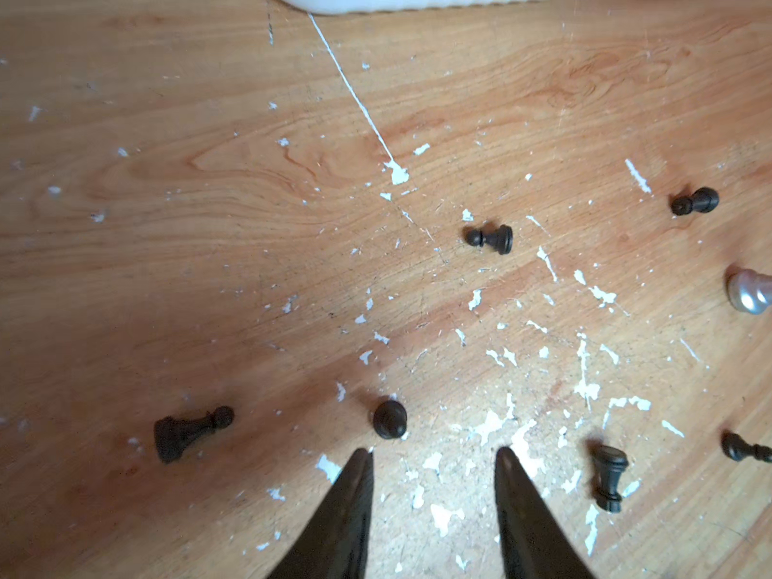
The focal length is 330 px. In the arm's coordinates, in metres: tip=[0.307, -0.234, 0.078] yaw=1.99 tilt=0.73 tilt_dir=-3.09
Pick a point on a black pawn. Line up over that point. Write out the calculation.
Black pawn: pixel (173, 433)
Spot straight below the gripper: (396, 427)
Offset right in the picture ≈ -0.084 m
Offset up in the picture ≈ 0.003 m
Picture right, in the arm's axes = (cos(yaw), sin(yaw)) = (cos(1.99), sin(1.99)) = (-0.407, 0.913)
Picture up, in the arm's axes = (-sin(yaw), cos(yaw)) = (-0.913, -0.407)
Move = offset right * picture right + offset up * picture up = -0.084 * (-0.407, 0.913) + 0.003 * (-0.913, -0.407) = (0.031, -0.078) m
Goal = tip + move = (0.307, -0.234) + (0.031, -0.078) = (0.338, -0.312) m
Distance to move = sqrt(0.031^2 + (-0.078)^2) = 0.084 m
Lined up already (within 0.02 m)? 0.084 >= 0.02, so no
